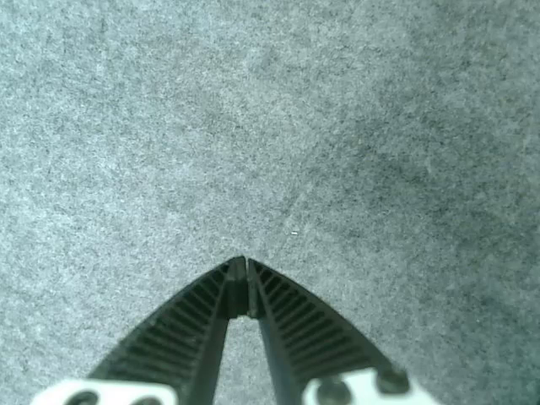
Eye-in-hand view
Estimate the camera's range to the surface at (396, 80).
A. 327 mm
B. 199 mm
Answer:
B.
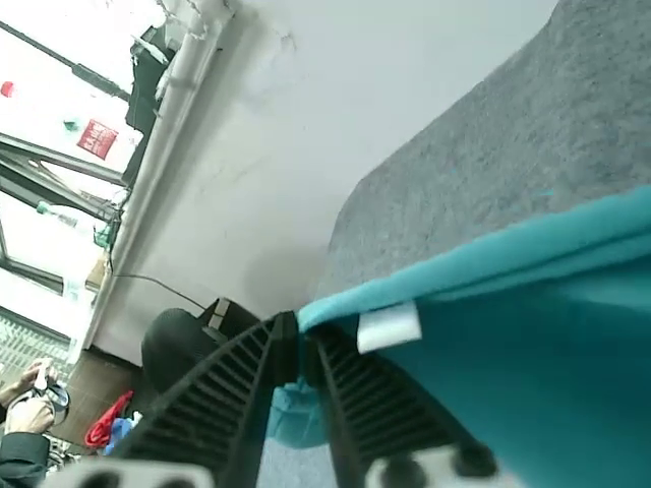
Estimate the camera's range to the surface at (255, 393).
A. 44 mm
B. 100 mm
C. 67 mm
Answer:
B.
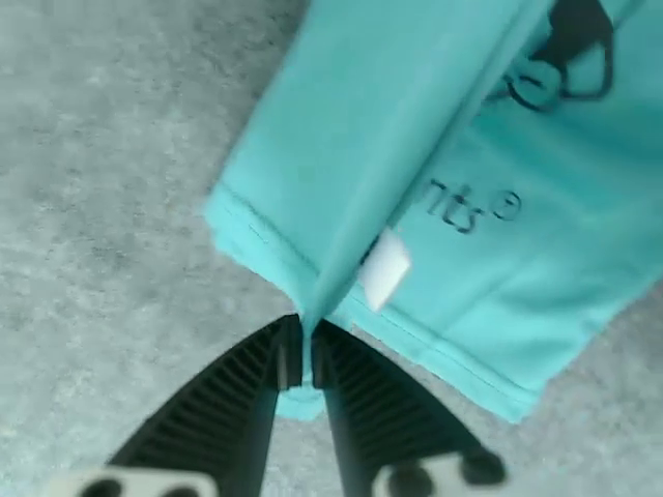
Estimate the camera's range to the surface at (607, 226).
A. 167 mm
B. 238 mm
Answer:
A.
